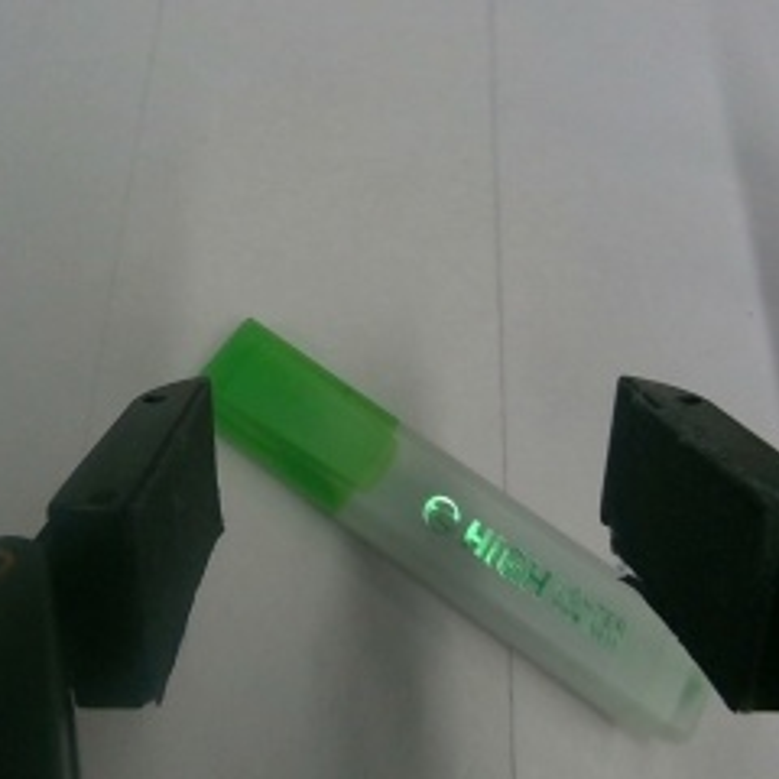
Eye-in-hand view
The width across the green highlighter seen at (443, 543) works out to 2.3 centimeters.
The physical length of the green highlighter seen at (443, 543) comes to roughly 11.8 centimeters.
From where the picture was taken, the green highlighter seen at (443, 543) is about 14.0 centimeters away.
